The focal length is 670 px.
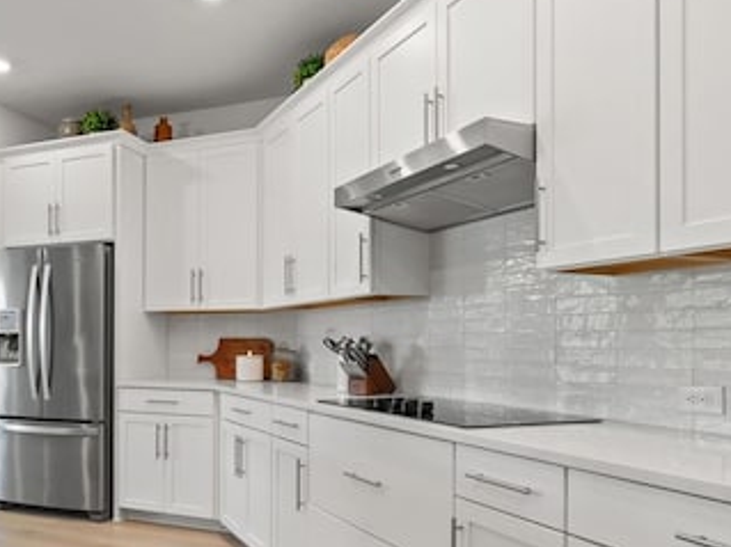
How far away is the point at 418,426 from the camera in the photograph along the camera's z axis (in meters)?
2.05

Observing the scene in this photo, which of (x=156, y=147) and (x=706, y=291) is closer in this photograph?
(x=706, y=291)

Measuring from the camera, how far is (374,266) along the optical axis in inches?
117

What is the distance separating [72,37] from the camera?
3.66m

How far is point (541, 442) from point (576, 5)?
120 cm

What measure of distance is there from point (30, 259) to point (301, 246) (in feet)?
6.19

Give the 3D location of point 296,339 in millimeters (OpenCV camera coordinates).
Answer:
(-464, 438, 4306)

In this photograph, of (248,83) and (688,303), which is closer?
(688,303)

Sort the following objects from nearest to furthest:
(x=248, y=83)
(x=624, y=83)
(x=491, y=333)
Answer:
(x=624, y=83) < (x=491, y=333) < (x=248, y=83)

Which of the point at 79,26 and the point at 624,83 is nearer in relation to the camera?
the point at 624,83

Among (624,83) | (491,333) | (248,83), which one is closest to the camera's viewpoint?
(624,83)

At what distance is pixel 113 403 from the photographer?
3.97 meters

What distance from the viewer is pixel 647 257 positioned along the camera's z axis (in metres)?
1.81

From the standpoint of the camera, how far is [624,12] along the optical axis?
6.19ft

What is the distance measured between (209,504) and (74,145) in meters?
2.47

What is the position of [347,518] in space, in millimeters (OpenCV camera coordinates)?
(-75, 914, 2429)

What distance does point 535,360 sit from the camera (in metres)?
2.55

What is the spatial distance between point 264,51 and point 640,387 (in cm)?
282

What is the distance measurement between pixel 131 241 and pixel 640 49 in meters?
3.25

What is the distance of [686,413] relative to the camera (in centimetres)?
201

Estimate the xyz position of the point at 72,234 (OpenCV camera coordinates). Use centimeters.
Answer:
(-193, -26, 420)

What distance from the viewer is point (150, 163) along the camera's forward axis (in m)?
4.41

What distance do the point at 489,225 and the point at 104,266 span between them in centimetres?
245
